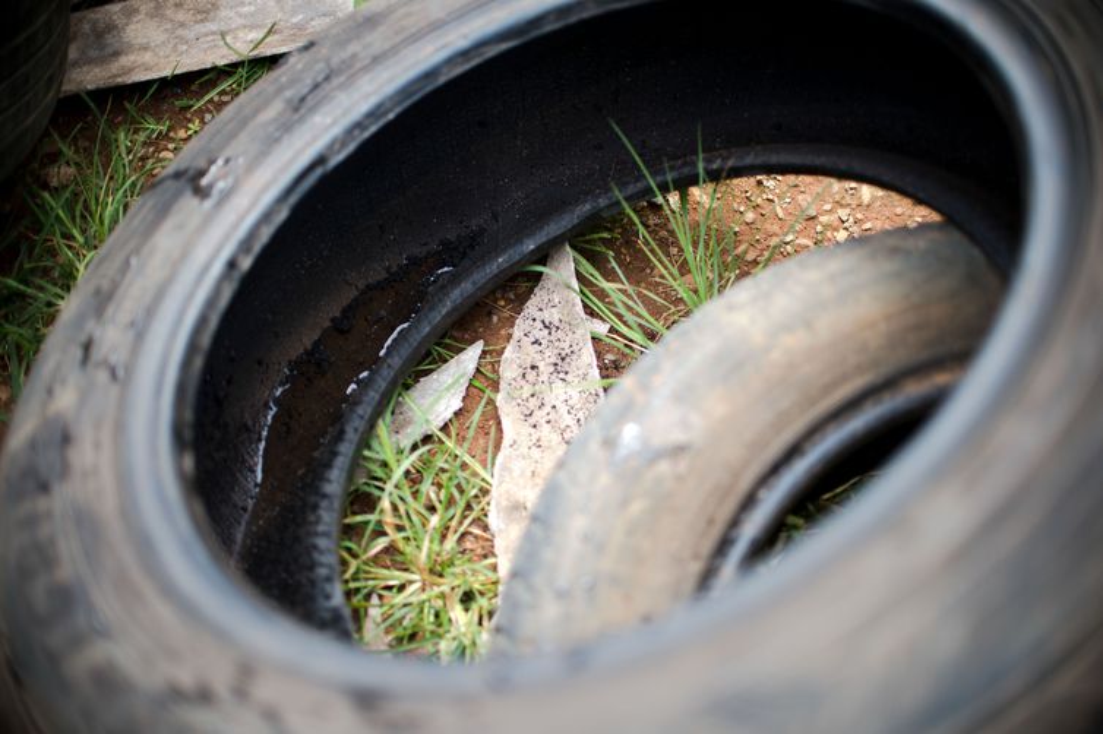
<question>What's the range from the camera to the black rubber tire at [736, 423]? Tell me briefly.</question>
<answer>Estimated at 103.2 cm.</answer>
